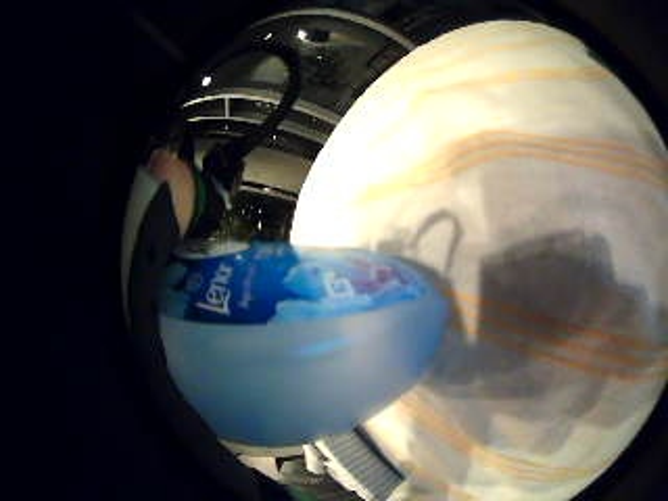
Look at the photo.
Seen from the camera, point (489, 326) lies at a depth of 5cm.
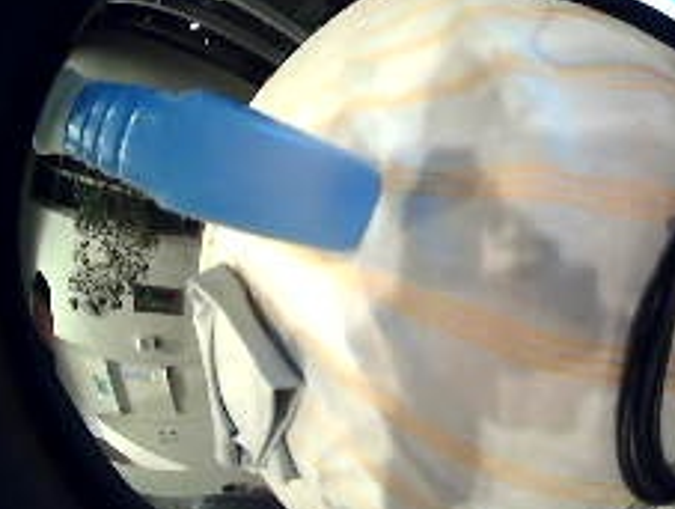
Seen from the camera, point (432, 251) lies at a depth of 11cm.
